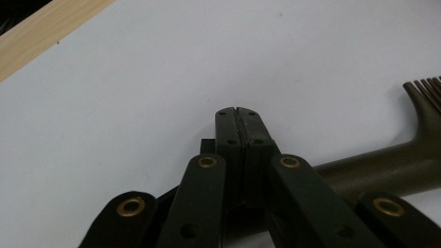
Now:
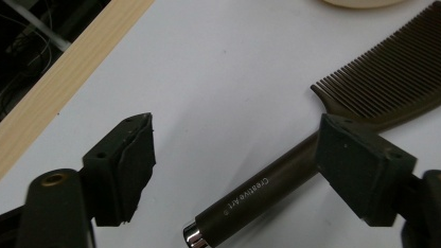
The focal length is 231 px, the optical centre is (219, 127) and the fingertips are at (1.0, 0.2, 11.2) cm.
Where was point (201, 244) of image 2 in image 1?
out of view
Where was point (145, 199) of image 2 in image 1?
[136, 175]
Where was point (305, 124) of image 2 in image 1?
[380, 130]
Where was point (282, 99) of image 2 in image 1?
[353, 90]
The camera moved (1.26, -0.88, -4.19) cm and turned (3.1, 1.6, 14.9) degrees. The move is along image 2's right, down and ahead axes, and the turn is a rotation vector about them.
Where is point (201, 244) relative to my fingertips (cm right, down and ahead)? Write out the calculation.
Match in image 1: out of view, so can't triangulate
Estimated depth ≈ 11.3 cm
Right of the camera = (x − centre x) × depth ÷ focal length = (201 − 219) × 11.3 ÷ 231 = -0.9 cm
Down from the camera = (y − centre y) × depth ÷ focal length = (244 − 127) × 11.3 ÷ 231 = 5.7 cm
From the fingertips = (right, down, depth) − fingertips = (-0.9, 5.7, 11.3) − (1.0, 0.2, 11.2) = (-1.9, 5.5, 0.1) cm
Would the fingertips close on that exact spot? no
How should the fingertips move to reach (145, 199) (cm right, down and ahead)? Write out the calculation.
Match in image 1: (136, 175)
Lens distortion: small, but the shift is too small to rely on once the turn is undone
Estimated depth ≈ 15.4 cm
Right of the camera = (x − centre x) × depth ÷ focal length = (145 − 219) × 15.4 ÷ 231 = -4.9 cm
Down from the camera = (y − centre y) × depth ÷ focal length = (199 − 127) × 15.4 ÷ 231 = 4.8 cm
From the fingertips = (right, down, depth) − fingertips = (-4.9, 4.8, 15.4) − (1.0, 0.2, 11.2) = (-5.9, 4.6, 4.2) cm
Would the fingertips close on that exact spot? no
